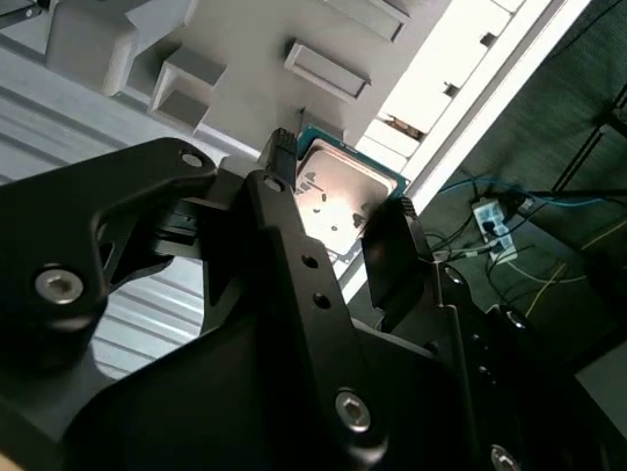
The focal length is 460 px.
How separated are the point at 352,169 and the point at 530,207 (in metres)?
1.285

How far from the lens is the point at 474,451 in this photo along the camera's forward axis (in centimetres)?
6.9

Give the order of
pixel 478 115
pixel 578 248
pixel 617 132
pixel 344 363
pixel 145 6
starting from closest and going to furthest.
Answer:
1. pixel 344 363
2. pixel 145 6
3. pixel 478 115
4. pixel 617 132
5. pixel 578 248

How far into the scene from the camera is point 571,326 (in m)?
1.603

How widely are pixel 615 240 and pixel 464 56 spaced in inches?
53.52

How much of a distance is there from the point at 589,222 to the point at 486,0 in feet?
4.172

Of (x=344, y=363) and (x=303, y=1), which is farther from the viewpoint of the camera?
(x=303, y=1)

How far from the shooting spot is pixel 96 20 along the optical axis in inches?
6.59

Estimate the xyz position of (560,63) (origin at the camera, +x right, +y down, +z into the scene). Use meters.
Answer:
(0.605, -0.422, 1.102)

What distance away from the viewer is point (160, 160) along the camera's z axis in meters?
0.100

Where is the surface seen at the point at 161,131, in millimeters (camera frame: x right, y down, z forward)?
(-117, -80, 349)

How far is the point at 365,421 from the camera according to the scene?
6.4 cm

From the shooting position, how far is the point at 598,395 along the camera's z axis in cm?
160.2

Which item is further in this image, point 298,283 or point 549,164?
point 549,164

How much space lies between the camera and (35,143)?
0.359 meters

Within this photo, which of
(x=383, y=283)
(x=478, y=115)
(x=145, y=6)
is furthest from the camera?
(x=478, y=115)

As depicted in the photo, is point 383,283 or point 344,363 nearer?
point 344,363

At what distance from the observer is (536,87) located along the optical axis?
3.741ft

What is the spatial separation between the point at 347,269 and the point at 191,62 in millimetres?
224

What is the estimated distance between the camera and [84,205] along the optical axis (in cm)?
7.8

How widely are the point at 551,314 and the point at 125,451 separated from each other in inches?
68.91

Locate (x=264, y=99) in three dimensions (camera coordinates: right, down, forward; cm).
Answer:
(-3.5, -9.7, 32.3)

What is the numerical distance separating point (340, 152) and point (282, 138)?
18mm
